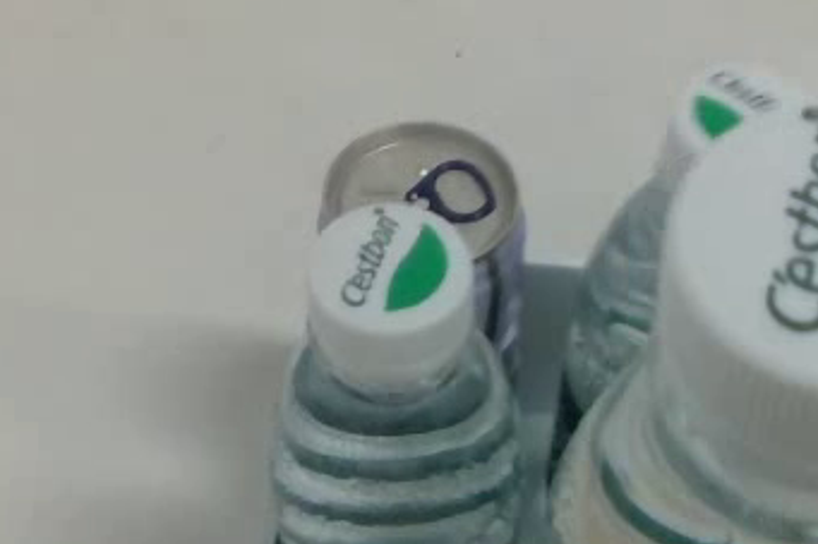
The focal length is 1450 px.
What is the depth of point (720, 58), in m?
0.58
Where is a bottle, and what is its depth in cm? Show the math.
Location: (399, 442)
Endpoints: (275, 466), (517, 449)
Size in pixels = sqrt((517 - 275)**2 + (466 - 449)**2) = 243 px
Actual size ~ 5.3 cm
Depth = focal length * actual size / size in pixels = 1450 * 5.3 / 243 = 31.6 cm
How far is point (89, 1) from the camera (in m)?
0.58
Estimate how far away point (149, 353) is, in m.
0.49
